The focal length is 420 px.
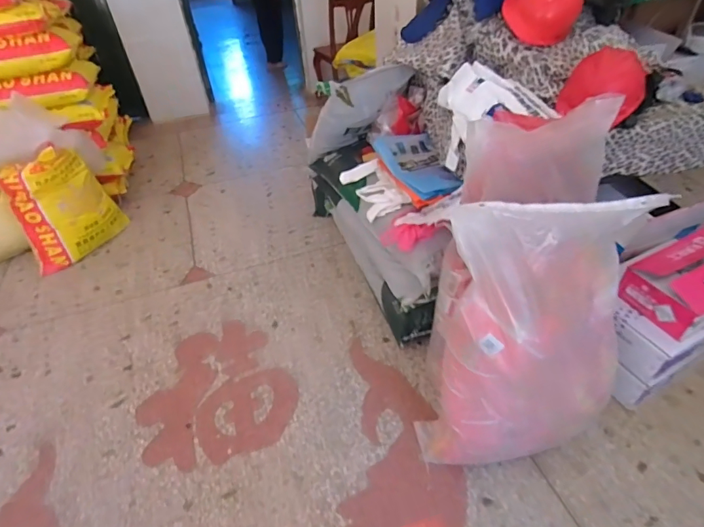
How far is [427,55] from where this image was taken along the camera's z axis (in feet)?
4.900

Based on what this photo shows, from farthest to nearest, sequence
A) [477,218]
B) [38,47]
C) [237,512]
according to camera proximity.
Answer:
[38,47], [237,512], [477,218]

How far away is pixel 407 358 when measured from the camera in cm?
148.6

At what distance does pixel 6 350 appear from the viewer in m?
1.566

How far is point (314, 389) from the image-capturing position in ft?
4.615

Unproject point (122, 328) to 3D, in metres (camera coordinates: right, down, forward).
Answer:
(-0.888, 0.251, 1.626)

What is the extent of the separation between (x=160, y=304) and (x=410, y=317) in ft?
3.325

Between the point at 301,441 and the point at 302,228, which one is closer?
the point at 301,441

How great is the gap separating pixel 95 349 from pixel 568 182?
167.1 cm

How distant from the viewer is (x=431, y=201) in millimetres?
1339

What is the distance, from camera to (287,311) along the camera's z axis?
1.638 meters

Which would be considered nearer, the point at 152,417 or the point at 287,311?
the point at 152,417

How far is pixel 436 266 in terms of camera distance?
1.272m

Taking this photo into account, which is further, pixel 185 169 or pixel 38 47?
pixel 185 169

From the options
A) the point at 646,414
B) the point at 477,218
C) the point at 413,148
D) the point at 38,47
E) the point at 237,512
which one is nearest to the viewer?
the point at 477,218

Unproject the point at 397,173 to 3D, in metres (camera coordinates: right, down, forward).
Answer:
(0.157, -0.310, 1.441)

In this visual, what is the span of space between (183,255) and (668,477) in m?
1.882

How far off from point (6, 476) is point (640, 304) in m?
1.901

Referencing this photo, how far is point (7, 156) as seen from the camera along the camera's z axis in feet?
5.800

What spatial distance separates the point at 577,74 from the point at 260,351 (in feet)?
4.421

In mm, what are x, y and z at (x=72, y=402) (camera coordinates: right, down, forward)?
(-927, 462, 1392)

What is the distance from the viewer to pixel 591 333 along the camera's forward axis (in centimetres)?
100.1

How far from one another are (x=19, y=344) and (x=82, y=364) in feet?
0.999
